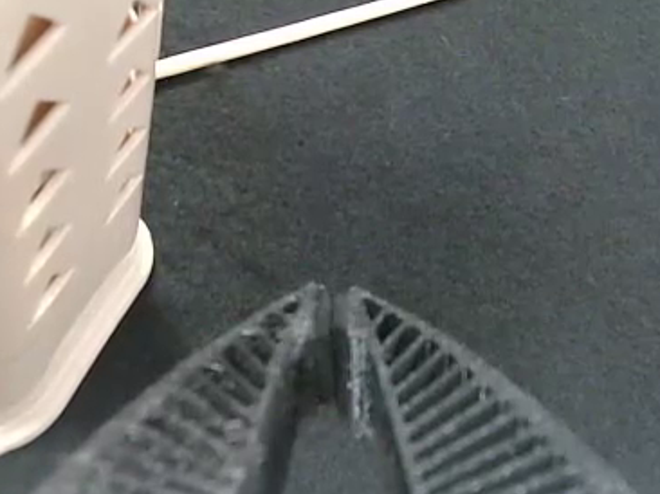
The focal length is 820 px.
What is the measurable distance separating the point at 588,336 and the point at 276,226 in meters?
0.094

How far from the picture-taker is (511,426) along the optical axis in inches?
3.88

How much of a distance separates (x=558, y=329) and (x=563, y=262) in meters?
0.024

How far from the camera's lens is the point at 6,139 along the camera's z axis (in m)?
0.111

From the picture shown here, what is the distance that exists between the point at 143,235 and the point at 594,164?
0.151 m

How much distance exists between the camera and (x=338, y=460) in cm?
19.6

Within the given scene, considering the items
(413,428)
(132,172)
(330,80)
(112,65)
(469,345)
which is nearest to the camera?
(413,428)

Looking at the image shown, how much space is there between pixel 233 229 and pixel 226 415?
0.124 m

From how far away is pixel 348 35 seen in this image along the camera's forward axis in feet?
0.913

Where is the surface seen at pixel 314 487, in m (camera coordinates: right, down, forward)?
(-0.003, 0.054, 0.193)

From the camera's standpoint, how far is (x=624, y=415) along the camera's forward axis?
22.2 centimetres

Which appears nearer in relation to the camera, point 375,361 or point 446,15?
point 375,361

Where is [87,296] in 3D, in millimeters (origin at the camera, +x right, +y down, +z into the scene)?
(-52, 10, 184)

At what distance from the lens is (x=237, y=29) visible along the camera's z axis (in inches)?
10.53

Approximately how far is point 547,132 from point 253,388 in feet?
0.637

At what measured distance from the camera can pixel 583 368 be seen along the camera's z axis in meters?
0.227

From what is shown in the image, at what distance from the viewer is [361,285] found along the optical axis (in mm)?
224

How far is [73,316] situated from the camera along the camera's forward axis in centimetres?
18.0

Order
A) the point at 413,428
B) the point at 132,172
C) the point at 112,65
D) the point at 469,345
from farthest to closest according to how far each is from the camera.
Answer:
the point at 469,345
the point at 132,172
the point at 112,65
the point at 413,428

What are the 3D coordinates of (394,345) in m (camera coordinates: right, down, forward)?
(0.009, 0.014, 0.119)

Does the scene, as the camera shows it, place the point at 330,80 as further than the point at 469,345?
Yes

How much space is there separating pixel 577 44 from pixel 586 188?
73 mm

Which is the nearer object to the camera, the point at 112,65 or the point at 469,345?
the point at 112,65
